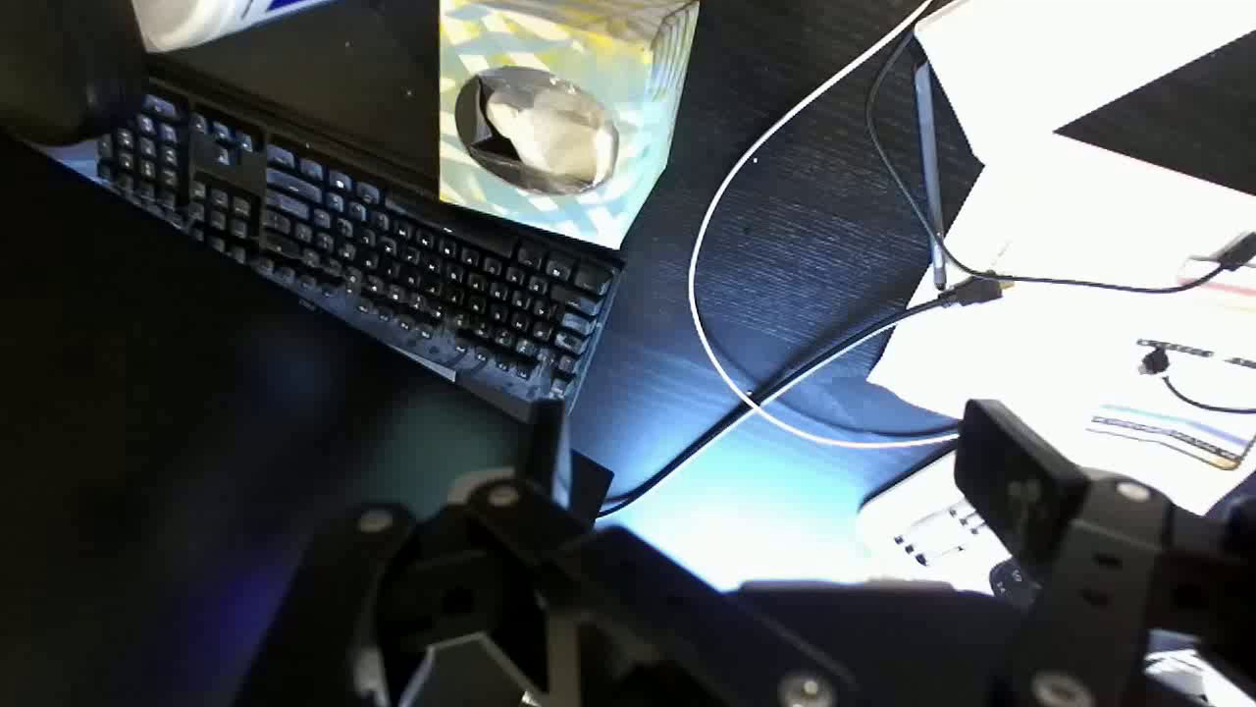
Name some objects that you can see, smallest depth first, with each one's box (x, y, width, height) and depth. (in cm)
1. tissue box: [440, 0, 259, 248], 38.3 cm
2. white paper: [487, 88, 128, 97], 38.6 cm
3. white paper: [916, 0, 340, 164], 42.1 cm
4. grey pen: [914, 51, 34, 240], 43.7 cm
5. white paper: [869, 136, 387, 377], 52.1 cm
6. black keyboard: [98, 80, 524, 340], 57.9 cm
7. white power strip: [856, 453, 155, 141], 61.8 cm

